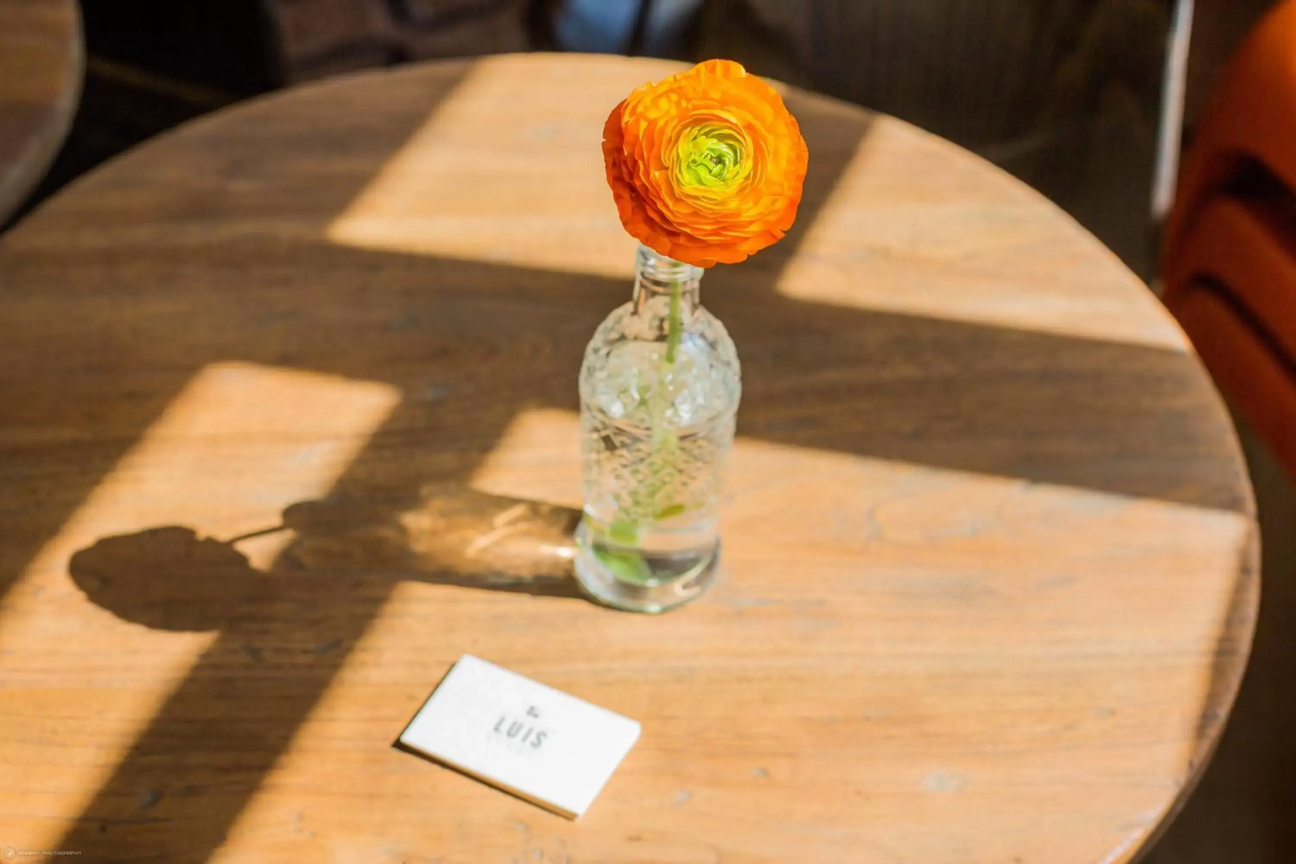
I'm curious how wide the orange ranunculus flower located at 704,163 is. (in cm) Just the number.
7.9
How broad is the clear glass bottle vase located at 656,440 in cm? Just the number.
6.6
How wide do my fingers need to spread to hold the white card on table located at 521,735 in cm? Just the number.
4.7
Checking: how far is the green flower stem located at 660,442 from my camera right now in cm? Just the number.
94.1
